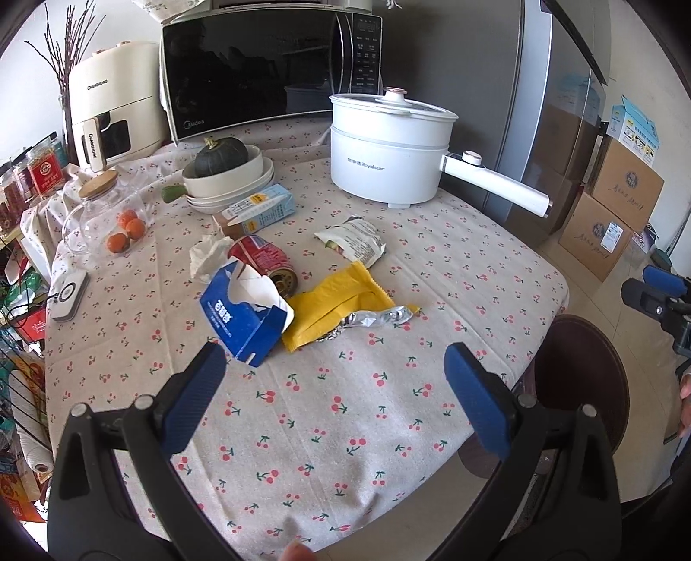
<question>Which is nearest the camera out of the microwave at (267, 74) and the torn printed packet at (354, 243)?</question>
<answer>The torn printed packet</answer>
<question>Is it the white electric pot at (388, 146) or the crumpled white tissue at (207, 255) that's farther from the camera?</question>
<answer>The white electric pot</answer>
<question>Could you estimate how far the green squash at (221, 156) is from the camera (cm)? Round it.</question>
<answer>38 centimetres</answer>
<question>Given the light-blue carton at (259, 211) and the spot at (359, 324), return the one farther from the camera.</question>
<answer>The light-blue carton at (259, 211)</answer>
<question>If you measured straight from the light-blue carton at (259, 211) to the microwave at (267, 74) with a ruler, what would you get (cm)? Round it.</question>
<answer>29 centimetres</answer>
